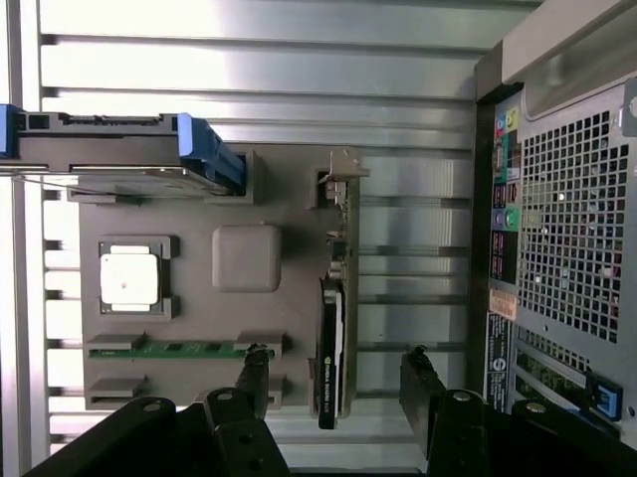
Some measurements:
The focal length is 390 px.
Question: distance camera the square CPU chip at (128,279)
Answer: It's 288 millimeters away.

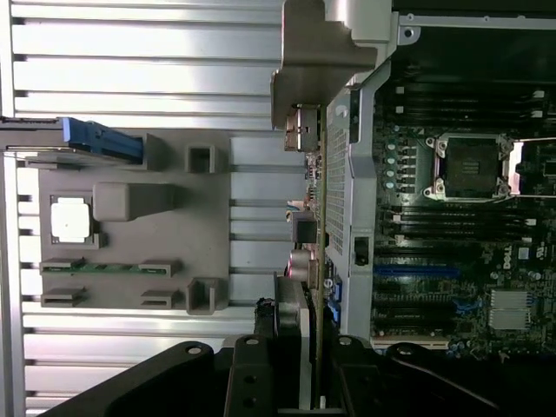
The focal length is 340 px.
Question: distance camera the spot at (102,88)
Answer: It's 386 millimeters away.

